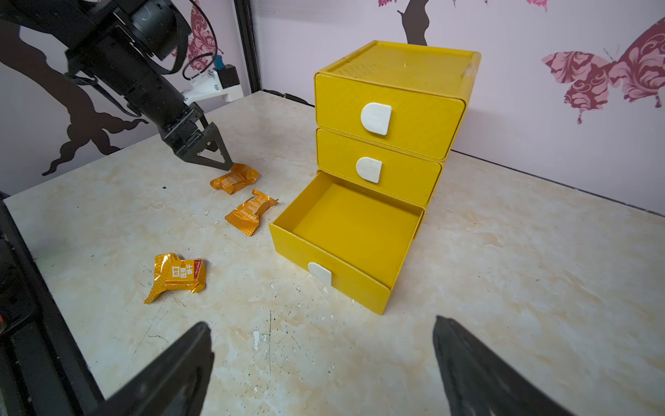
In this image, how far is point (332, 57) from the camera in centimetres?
71.4

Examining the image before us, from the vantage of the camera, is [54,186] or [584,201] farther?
[54,186]

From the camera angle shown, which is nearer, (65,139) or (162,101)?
(162,101)

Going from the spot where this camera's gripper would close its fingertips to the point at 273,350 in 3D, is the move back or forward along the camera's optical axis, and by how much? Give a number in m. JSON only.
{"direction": "forward", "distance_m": 0.190}

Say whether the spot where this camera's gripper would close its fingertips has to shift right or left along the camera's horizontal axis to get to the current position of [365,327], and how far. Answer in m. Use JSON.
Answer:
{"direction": "right", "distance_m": 0.054}

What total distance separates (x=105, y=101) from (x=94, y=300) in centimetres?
51.4

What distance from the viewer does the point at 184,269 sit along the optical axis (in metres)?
0.337

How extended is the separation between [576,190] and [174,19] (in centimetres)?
76.6

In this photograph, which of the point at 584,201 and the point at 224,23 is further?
the point at 224,23

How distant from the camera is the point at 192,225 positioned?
1.384 feet

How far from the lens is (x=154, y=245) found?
391mm

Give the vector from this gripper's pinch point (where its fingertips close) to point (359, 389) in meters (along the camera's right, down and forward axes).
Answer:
(0.038, 0.145, 0.163)

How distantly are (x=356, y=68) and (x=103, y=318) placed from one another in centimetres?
47.0

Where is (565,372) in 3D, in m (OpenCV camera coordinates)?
(0.277, 0.185, 0.268)

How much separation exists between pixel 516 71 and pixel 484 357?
2.052 ft

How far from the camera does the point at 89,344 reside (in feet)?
0.950

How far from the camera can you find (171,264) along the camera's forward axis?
1.114 ft

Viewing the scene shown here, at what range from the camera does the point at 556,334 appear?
0.973 feet

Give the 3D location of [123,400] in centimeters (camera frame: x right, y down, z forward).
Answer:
(-5.2, 4.8, 6.0)

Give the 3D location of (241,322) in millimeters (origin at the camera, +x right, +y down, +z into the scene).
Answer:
(-109, 150, 307)

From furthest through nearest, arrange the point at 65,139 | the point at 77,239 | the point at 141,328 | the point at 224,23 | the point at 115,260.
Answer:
the point at 224,23 > the point at 65,139 > the point at 77,239 > the point at 115,260 > the point at 141,328

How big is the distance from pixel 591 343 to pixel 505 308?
0.302 feet

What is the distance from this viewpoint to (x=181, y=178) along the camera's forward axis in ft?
1.690

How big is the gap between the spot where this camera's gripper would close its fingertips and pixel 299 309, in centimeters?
24.4

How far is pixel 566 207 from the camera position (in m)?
0.450

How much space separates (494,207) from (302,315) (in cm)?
40.8

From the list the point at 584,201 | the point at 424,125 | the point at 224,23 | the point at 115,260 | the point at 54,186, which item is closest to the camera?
the point at 424,125
